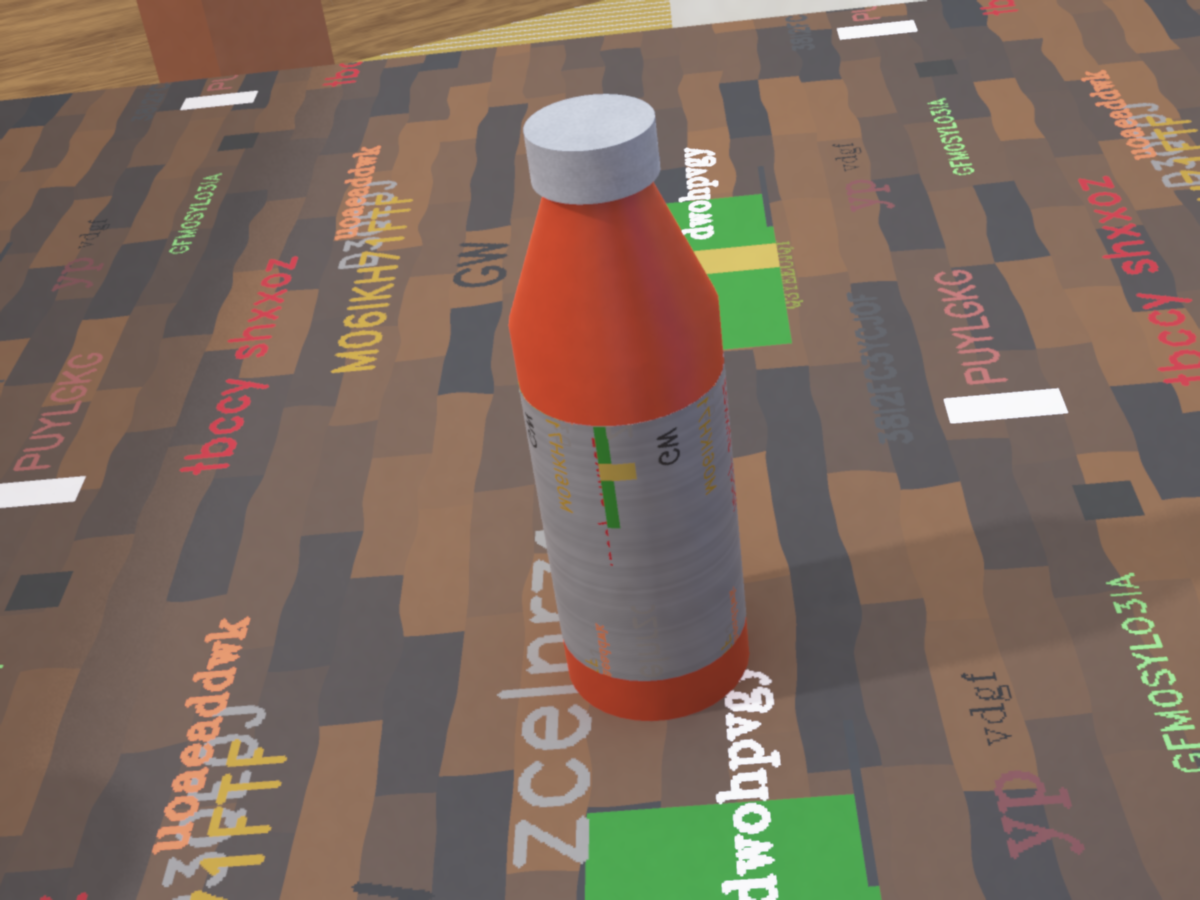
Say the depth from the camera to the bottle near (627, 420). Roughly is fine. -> 39 cm
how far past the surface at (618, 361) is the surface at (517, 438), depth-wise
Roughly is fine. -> 18 cm
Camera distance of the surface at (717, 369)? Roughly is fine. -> 40 cm
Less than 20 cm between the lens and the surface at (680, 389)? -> nope
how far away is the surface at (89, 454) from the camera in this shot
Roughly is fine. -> 59 cm
